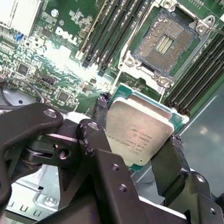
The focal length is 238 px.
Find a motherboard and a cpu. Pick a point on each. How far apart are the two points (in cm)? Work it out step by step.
Motherboard: pixel (68, 56), depth: about 28.3 cm
Cpu: pixel (137, 132), depth: about 14.7 cm
Gap across the image: about 12.0 cm
Depth gap = 28.3 - 14.7 = 13.6 cm
Total distance = sqrt(gap across the image^2 + depth gap^2) = sqrt(12.0^2 + 13.6^2) = 18.1 cm
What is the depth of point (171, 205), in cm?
12.0
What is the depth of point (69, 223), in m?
0.068
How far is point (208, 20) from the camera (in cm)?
25.7
